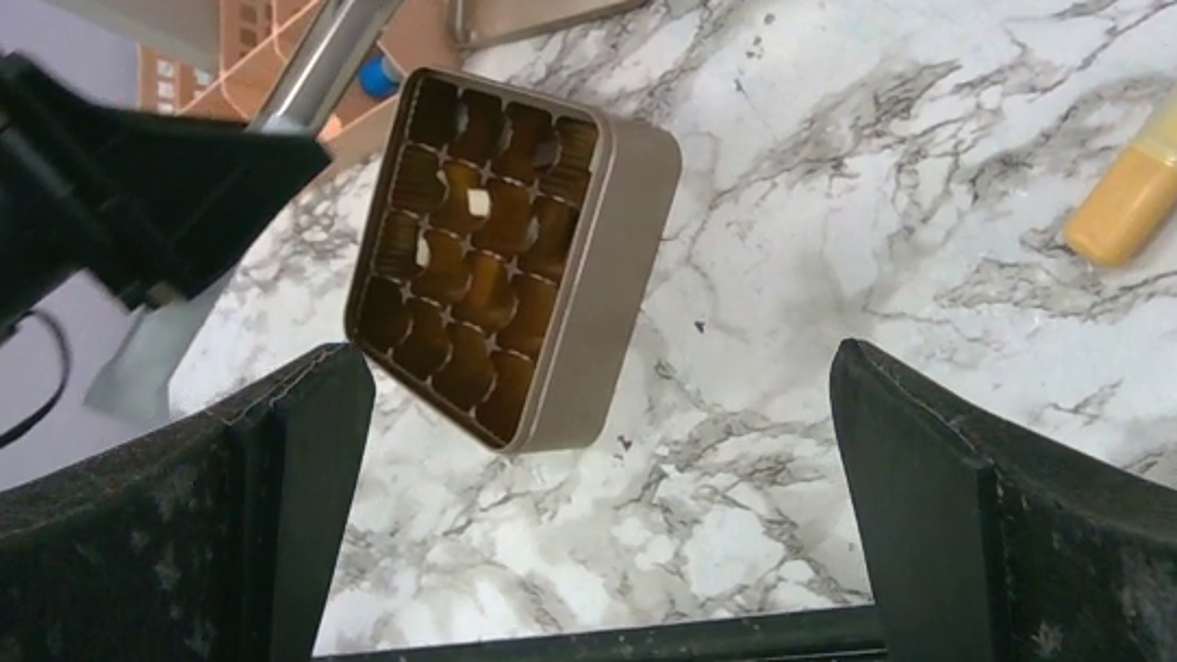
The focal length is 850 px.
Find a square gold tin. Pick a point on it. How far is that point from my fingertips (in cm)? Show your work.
Where the fingertips would meet: pixel (596, 365), depth: about 14.9 cm
Square gold tin: pixel (598, 281), depth: about 42.8 cm
Ahead = object depth - fingertip depth = 42.8 - 14.9 = 27.9 cm
Right of the fingertips: about -1.0 cm
Down from the fingertips: about -0.6 cm
Straight-line distance = sqrt(ahead^2 + right^2 + down^2) = sqrt(27.9^2 + (-1.0)^2 + (-0.6)^2) = 27.9 cm
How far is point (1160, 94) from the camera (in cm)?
30.8
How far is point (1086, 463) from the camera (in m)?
0.089
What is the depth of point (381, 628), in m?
0.583
